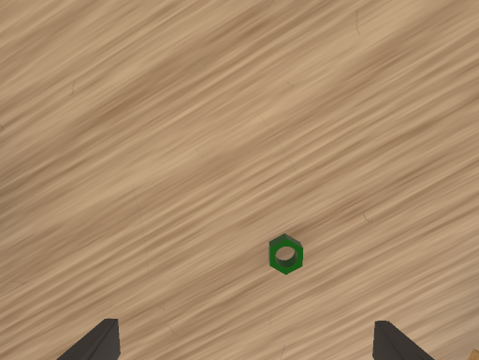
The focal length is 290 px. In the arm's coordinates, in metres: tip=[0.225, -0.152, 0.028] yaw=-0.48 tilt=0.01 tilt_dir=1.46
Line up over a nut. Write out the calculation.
Nut: at (289, 262)
Spot straight below the gripper: (245, 279)
Offset right in the image ≈ 0.021 m
Offset up in the image ≈ 0.011 m
Image right, in the arm's axes = (cos(yaw), sin(yaw)) = (cos(-0.48), sin(-0.48)) = (0.887, -0.462)
Image up, in the arm's axes = (-sin(yaw), cos(yaw)) = (0.462, 0.887)
Move = offset right × image right + offset up × image up = 0.021 × (0.887, -0.462) + 0.011 × (0.462, 0.887) = (0.024, 0.000) m
Goal = tip + move = (0.225, -0.152) + (0.024, 0.000) = (0.249, -0.152) m
Length of the move = √(0.024² + 0.000²) = 0.024 m
Lined up before moving (within 0.02 m)? 0.024 ≥ 0.02, so no
